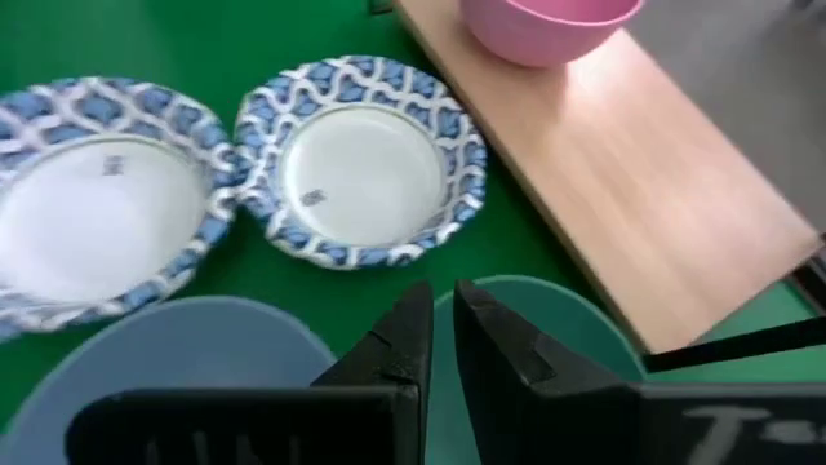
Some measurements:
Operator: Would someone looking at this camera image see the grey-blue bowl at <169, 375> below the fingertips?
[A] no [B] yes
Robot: B
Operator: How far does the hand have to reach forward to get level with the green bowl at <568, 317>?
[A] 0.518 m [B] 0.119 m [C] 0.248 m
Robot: B
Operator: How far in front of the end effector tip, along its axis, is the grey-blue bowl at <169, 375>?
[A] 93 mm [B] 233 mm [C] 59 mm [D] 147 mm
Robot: A
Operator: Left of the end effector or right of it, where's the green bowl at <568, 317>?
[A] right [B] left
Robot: A
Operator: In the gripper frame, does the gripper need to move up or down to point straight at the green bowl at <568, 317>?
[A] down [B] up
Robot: A
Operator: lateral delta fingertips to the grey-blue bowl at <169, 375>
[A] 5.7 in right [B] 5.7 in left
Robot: B
